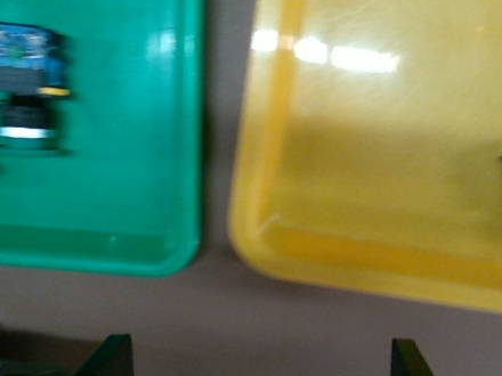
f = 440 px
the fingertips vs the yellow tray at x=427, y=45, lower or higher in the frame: lower
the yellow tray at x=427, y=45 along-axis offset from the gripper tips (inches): 4.9
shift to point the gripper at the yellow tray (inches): 3.7 to the right and 5.3 up
